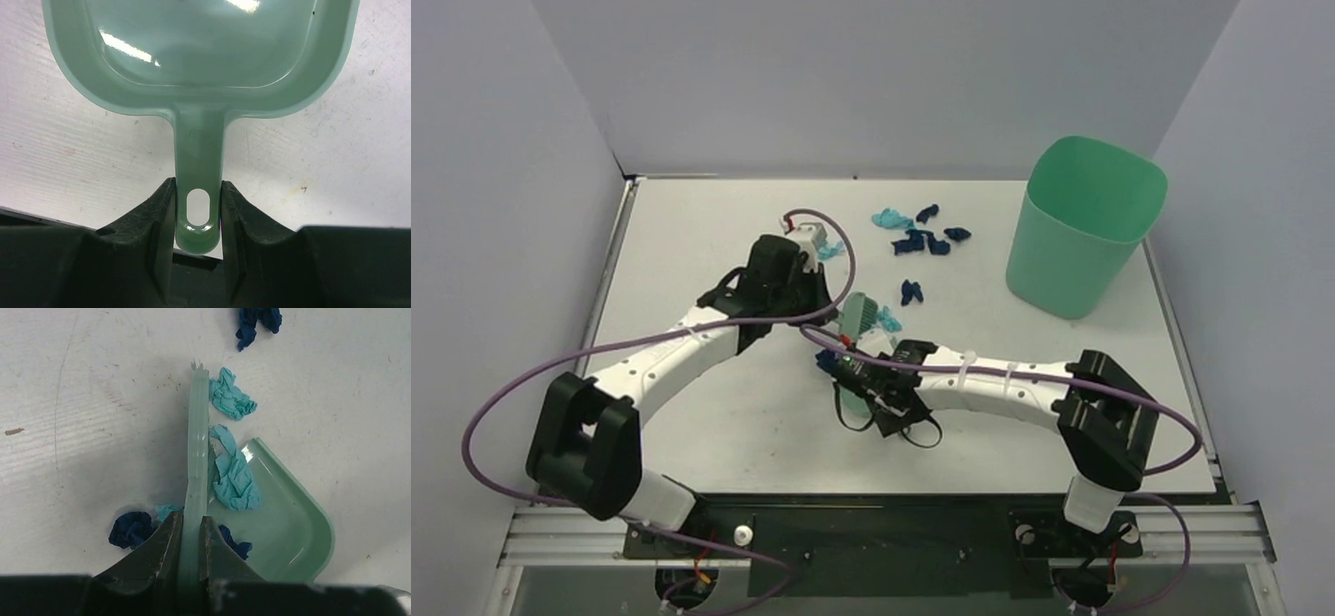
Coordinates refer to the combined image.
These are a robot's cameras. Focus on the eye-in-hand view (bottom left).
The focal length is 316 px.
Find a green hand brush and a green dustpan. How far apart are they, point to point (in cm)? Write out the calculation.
Green hand brush: at (199, 441), depth ~ 16.2 cm
Green dustpan: at (288, 521), depth ~ 31.2 cm
Difference across the image ~ 10.5 cm
Depth difference = 31.2 - 16.2 = 15.0 cm
Total distance = sqrt(difference across the image**2 + depth difference**2) = sqrt(10.5**2 + 15.0**2) = 18.3 cm
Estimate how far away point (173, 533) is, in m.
0.109
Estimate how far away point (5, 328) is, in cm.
21.7
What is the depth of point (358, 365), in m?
0.331
